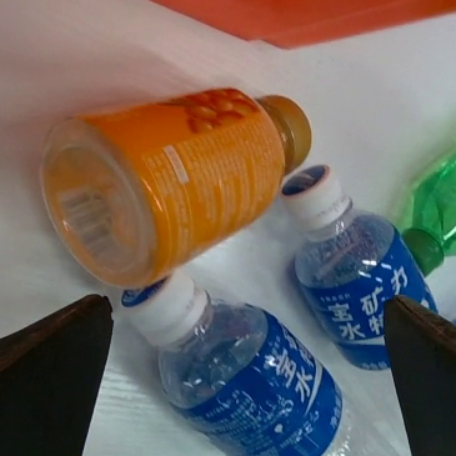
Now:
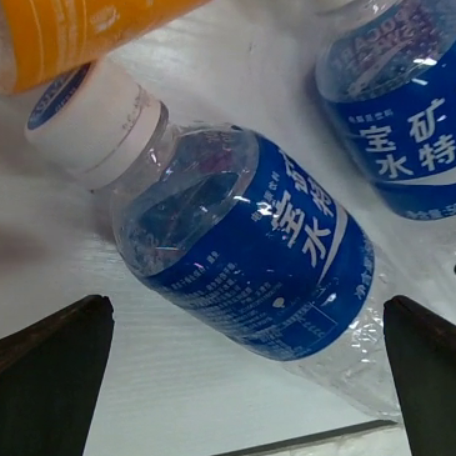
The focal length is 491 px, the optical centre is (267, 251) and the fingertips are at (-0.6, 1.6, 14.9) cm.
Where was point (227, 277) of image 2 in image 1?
[245, 408]
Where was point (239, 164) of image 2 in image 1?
[255, 330]
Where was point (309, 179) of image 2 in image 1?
[297, 340]
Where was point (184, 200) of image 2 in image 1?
[218, 354]
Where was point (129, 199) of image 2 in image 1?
[179, 354]
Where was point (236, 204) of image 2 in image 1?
[254, 357]
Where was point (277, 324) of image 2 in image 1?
[276, 446]
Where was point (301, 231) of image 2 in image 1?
[294, 376]
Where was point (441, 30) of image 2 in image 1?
[378, 245]
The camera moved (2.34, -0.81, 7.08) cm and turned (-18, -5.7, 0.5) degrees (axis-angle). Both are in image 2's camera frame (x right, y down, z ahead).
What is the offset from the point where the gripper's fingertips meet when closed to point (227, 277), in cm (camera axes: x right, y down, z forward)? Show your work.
Match in image 1: (245, 408)
Lens distortion: small
With the camera's turn undone = (245, 408) rotated by (18, 5.7, -0.5) degrees = (295, 249)
Shift in x = 295 - 227 = 68 px
Pixels from centre = 295 - 267 = 28 px
Depth = (focal length · move right - pixels from centre · move ahead) / shift = (491 · 2.34 - 28 · 7.08) / 68 = (1148.94 - 198.24) / 68 = 950.7 / 68 = 14.0 cm
Right of the camera = (x - centre x) · depth / focal length = (227 - 267) · 14.0 / 491 = -1.1 cm
Down from the camera = (y - centre y) · depth / focal length = (277 - 251) · 14.0 / 491 = 0.7 cm
From the fingertips = (right, down, depth) - fingertips = (-1.1, 0.7, 14.0) - (-0.6, 1.6, 14.9) = (-0.5, -0.9, -0.9) cm
Would the fingertips close on that exact spot? maybe
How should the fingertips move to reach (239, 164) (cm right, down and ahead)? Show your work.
Match in image 1: (255, 330)
Lens distortion: small
With the camera's turn undone = (255, 330) rotated by (18, 5.7, -0.5) degrees = (304, 174)
Shift in x = 304 - 239 = 65 px
Pixels from centre = 304 - 267 = 37 px
Depth = (focal length · move right - pixels from centre · move ahead) / shift = (491 · 2.34 - 37 · 7.08) / 65 = (1148.94 - 261.96) / 65 = 886.98 / 65 = 13.6 cm
Right of the camera = (x - centre x) · depth / focal length = (239 - 267) · 13.6 / 491 = -0.8 cm
Down from the camera = (y - centre y) · depth / focal length = (164 - 251) · 13.6 / 491 = -2.4 cm
From the fingertips = (right, down, depth) - fingertips = (-0.8, -2.4, 13.6) - (-0.6, 1.6, 14.9) = (-0.2, -4.0, -1.3) cm
Would the fingertips close on that exact spot? no
